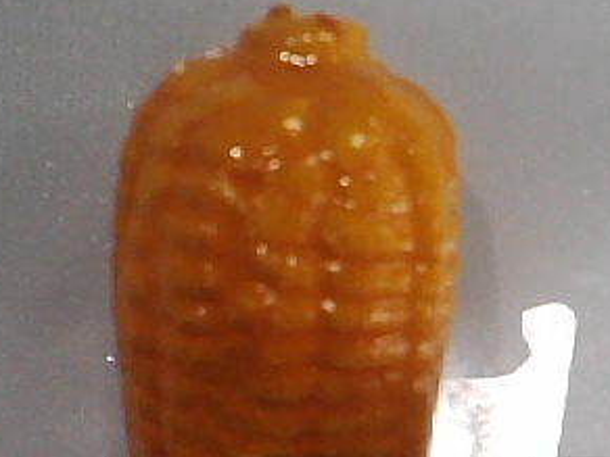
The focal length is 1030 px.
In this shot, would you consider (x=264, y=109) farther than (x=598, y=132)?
No

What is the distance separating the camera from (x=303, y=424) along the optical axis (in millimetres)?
115

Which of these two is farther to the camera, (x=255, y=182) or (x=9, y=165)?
(x=9, y=165)

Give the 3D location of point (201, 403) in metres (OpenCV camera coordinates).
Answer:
(-0.012, 0.020, 0.115)

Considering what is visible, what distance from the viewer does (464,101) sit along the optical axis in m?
0.154

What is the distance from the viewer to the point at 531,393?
0.163 meters

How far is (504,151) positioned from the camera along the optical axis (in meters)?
0.155

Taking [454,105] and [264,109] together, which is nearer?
[264,109]

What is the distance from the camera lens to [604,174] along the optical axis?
156mm

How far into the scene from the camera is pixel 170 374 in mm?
117

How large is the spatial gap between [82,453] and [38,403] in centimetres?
1.1

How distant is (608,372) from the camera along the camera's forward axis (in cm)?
16.2

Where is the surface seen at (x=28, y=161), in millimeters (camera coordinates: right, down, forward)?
(-41, -10, 154)

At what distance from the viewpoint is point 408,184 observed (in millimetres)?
115

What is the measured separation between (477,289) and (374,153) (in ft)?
0.174

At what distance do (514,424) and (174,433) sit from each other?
67 mm

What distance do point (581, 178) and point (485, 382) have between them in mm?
35

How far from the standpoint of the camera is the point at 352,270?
0.113 m

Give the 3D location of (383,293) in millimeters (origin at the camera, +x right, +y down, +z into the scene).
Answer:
(9, 7, 115)
